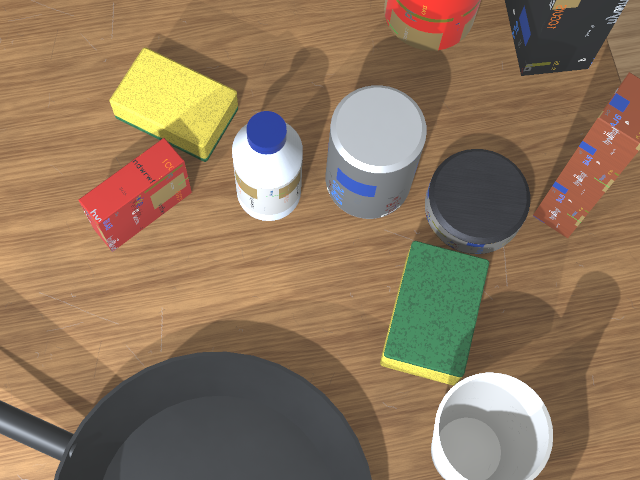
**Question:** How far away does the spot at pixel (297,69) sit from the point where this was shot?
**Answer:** Its depth is about 0.923 m.

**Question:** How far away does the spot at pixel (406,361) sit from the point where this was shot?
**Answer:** Its depth is about 0.801 m.

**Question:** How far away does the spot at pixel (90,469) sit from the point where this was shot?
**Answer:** Its depth is about 0.786 m.

